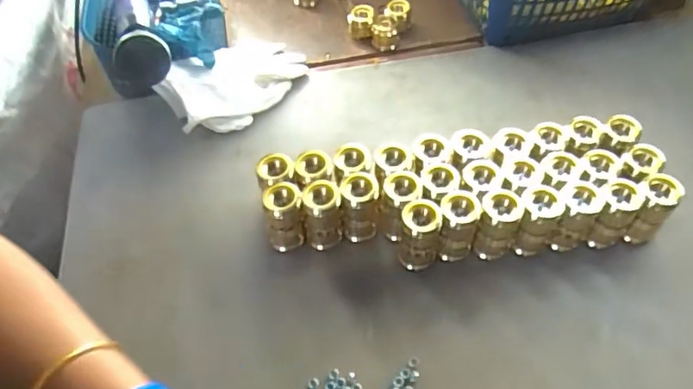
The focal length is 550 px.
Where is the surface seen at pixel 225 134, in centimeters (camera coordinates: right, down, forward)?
(-12.3, -6.1, 56.1)

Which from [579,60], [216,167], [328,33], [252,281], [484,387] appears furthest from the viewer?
[328,33]

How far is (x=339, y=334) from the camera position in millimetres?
435

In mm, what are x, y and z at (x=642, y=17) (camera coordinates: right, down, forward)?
(347, -208, 647)

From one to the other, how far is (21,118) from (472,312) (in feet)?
1.647

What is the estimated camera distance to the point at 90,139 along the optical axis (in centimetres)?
57.4

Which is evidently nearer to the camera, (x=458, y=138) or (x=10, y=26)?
(x=458, y=138)

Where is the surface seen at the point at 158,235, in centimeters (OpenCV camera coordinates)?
(-16.4, 3.6, 48.0)

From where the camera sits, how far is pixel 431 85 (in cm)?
59.3

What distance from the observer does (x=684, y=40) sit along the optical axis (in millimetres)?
622

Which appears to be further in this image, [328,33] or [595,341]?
[328,33]

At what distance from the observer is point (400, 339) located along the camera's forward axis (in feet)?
1.410

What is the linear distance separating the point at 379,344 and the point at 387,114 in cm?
24.7

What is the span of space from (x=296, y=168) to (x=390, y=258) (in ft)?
0.365

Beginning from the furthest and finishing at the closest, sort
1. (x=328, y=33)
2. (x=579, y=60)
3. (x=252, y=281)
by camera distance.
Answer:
(x=328, y=33) > (x=579, y=60) > (x=252, y=281)

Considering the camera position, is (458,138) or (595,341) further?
(458,138)

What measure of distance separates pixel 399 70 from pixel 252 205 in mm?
232

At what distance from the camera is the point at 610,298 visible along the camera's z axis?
0.440 m

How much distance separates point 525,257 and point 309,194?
0.627ft

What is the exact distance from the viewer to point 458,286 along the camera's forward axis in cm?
45.8

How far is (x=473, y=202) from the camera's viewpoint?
435 mm

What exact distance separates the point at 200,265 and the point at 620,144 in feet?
1.225

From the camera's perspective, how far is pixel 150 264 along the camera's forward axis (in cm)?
46.3
